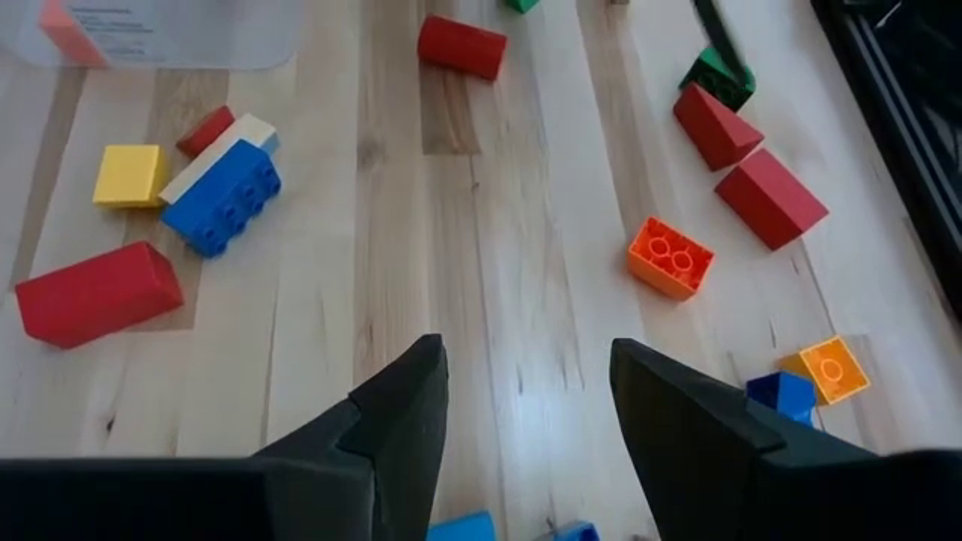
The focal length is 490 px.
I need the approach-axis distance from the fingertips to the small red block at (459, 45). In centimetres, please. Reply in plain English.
Still 29 centimeters.

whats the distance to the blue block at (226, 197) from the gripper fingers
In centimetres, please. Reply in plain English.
I estimate 23 centimeters.

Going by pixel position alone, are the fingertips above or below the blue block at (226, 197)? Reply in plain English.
In the photo, the fingertips are below the blue block at (226, 197).

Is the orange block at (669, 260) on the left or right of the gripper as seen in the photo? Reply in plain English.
I'd say right.

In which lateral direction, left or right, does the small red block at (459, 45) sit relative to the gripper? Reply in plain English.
Looks like left.

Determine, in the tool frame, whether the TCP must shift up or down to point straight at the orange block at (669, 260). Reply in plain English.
It's down in the gripper's frame.

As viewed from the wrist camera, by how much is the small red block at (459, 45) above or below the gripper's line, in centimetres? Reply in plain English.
Offset is 8 centimeters up.

